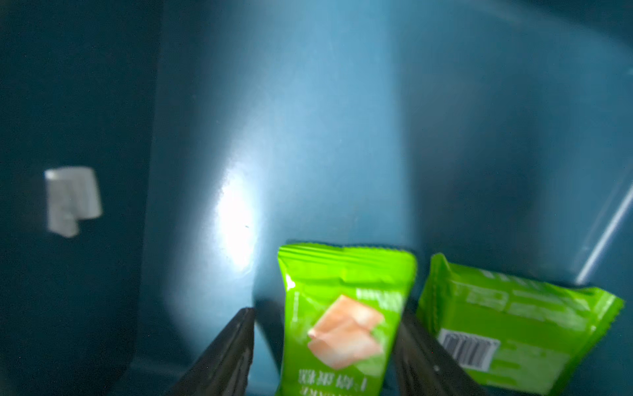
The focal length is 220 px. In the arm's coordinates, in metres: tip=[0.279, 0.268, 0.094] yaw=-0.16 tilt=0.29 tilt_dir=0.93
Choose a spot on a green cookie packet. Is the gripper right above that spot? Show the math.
Green cookie packet: pixel (342, 319)
Going straight down, the gripper lands at: (319, 323)
Error right in the image ≈ 0.007 m
Error up in the image ≈ 0.010 m
Image right, in the arm's axes = (cos(yaw), sin(yaw)) = (cos(-0.16), sin(-0.16)) = (0.987, -0.159)
Image up, in the arm's axes = (-sin(yaw), cos(yaw)) = (0.159, 0.987)
Move = error right * image right + error up * image up = 0.007 * (0.987, -0.159) + 0.010 * (0.159, 0.987) = (0.008, 0.009) m
Target = tip + move = (0.279, 0.268) + (0.008, 0.009) = (0.287, 0.277) m
Distance to move = sqrt(0.008^2 + 0.009^2) = 0.012 m
Lined up (within 0.02 m)? 0.012 < 0.02, so yes
